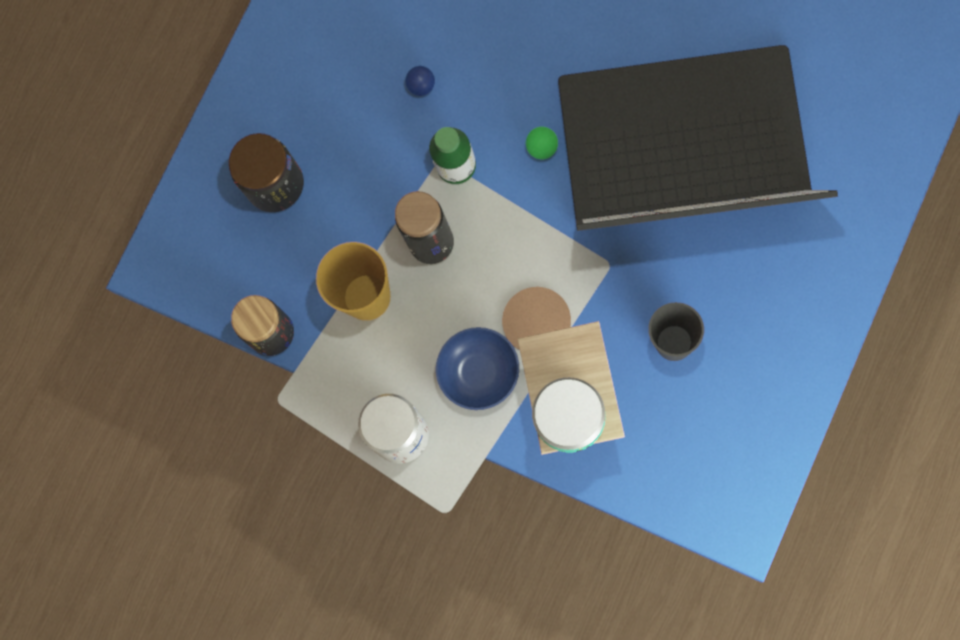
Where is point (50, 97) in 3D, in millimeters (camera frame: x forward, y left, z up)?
(2886, 809, 419)

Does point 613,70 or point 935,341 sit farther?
point 935,341

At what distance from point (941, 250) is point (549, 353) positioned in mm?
1117

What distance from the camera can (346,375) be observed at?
1990 mm

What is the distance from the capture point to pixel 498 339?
1960 mm

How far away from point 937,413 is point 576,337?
103.4 cm

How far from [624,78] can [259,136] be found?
485mm

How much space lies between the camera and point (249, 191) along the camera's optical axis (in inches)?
77.26

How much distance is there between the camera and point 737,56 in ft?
6.62

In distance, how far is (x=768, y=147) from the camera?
1989 millimetres

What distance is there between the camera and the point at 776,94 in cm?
200.2

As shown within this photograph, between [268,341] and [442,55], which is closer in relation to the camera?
[268,341]

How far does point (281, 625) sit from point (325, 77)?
40.61 inches

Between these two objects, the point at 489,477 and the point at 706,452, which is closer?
the point at 706,452

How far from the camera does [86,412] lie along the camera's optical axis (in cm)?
275.2

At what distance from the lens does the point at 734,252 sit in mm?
1976

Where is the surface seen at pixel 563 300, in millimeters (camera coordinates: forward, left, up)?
(1979, -108, 25)
